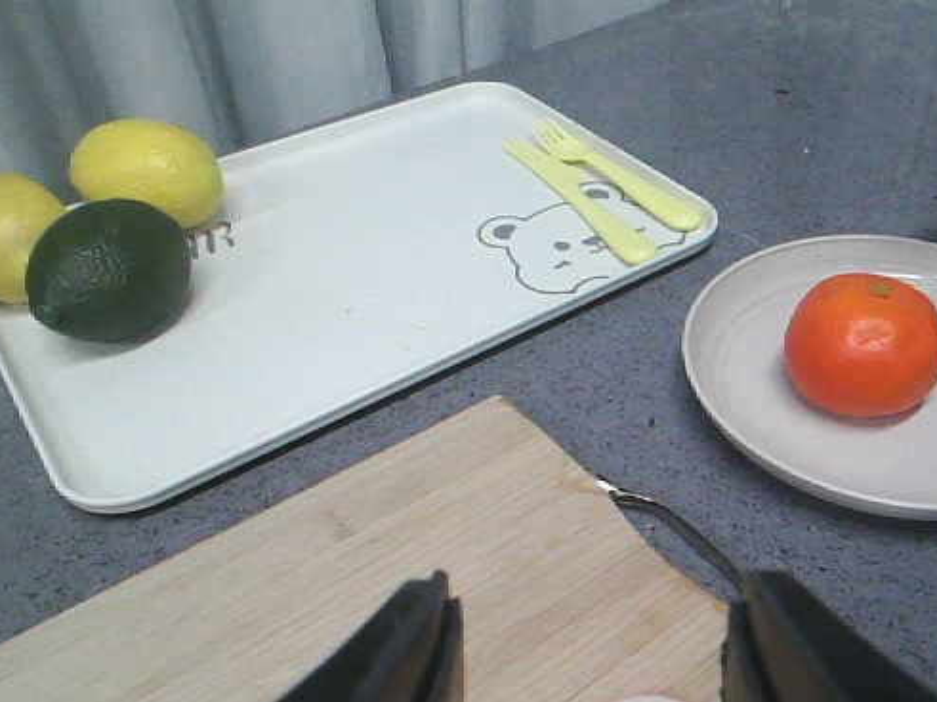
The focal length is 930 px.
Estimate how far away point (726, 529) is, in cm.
40.1
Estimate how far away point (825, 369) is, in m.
0.418
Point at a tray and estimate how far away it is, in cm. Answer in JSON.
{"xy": [378, 248], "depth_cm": 55.2}
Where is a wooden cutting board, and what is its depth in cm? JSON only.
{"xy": [138, 678], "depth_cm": 33.3}
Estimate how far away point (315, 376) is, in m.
0.468
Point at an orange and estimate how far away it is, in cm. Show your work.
Pixel: (867, 342)
Edge pixels: (866, 273), (866, 416)
Apparent size = 416 - 273 = 143 px
True size ≈ 6.6 cm
Depth = focal length × true size / apparent size = 930 × 6.6 / 143 = 42.9 cm
